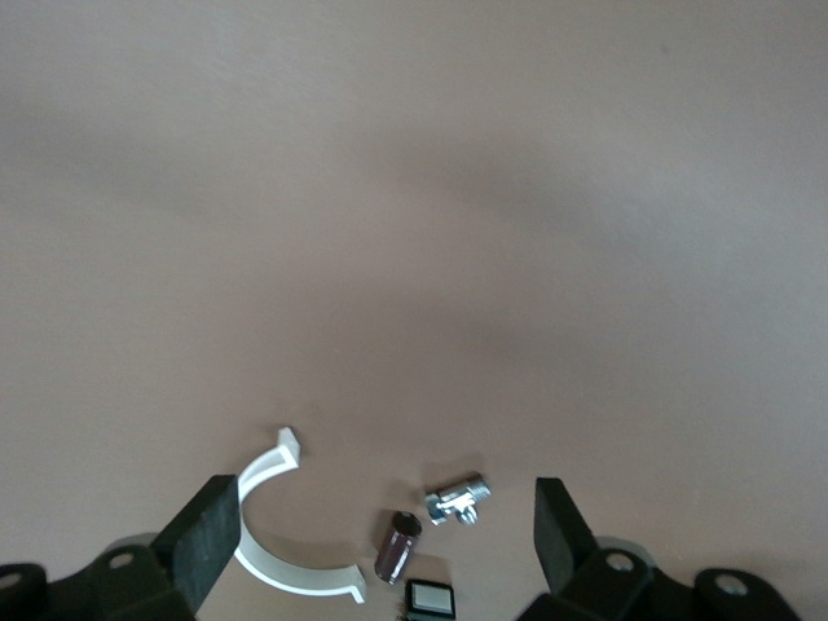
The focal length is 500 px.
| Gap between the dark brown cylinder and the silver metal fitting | 0.014 m |
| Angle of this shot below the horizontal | 68 degrees |
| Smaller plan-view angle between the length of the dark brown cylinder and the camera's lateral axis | 67 degrees |
